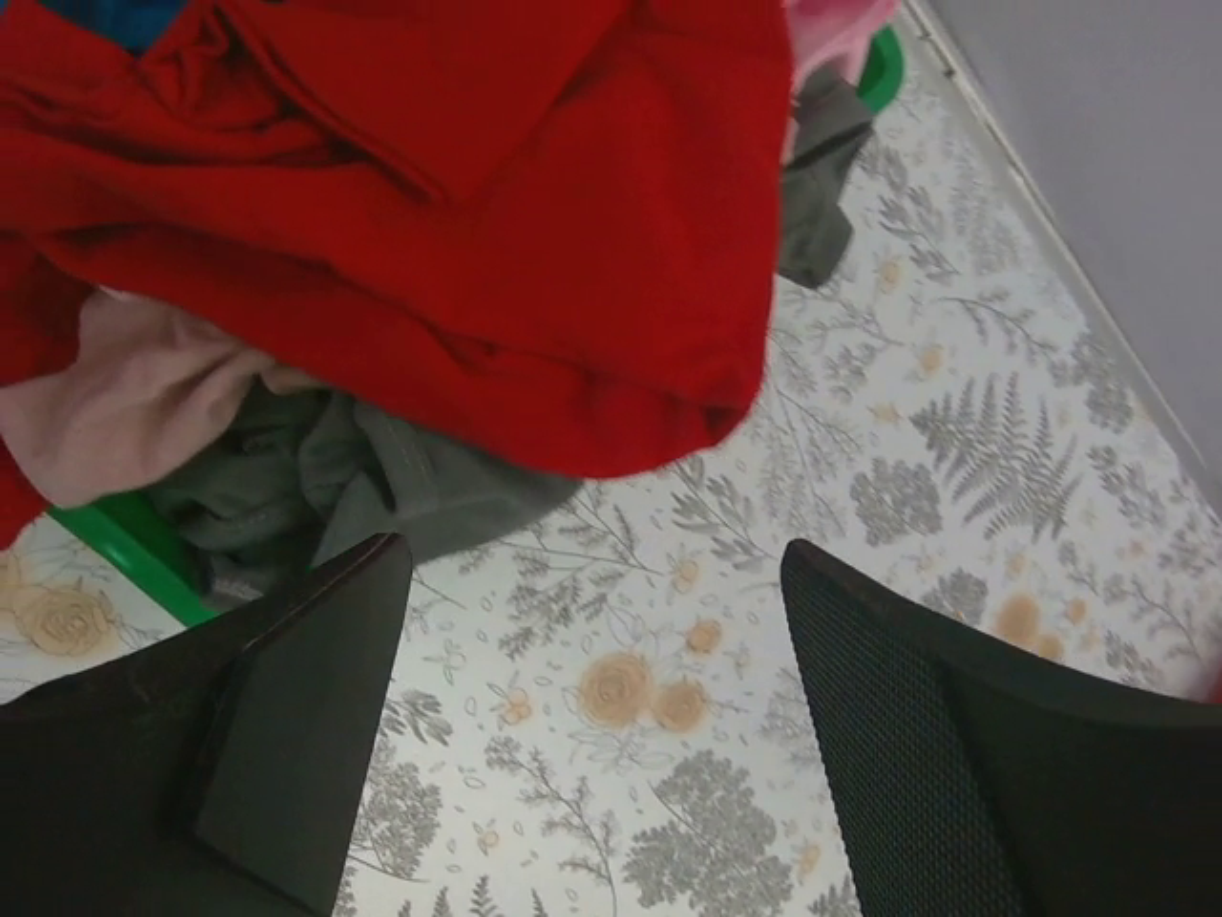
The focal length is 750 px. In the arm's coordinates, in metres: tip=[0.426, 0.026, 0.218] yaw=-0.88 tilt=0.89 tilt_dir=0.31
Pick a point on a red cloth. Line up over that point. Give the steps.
Red cloth: pixel (493, 214)
Where the gripper would land: (483, 510)
Gap right in the image ≈ -0.005 m
Gap up in the image ≈ 0.078 m
Image right, in the arm's axes = (cos(yaw), sin(yaw)) = (cos(-0.88), sin(-0.88)) = (0.637, -0.771)
Image up, in the arm's axes = (-sin(yaw), cos(yaw)) = (0.771, 0.637)
Move = gap right × image right + gap up × image up = -0.005 × (0.637, -0.771) + 0.078 × (0.771, 0.637) = (0.057, 0.054) m
New position = tip + move = (0.426, 0.026) + (0.057, 0.054) = (0.483, 0.080) m
Distance to move = √(0.057² + 0.054²) = 0.079 m
Lined up to begin with (within 0.02 m)? 0.079 ≥ 0.02, so no
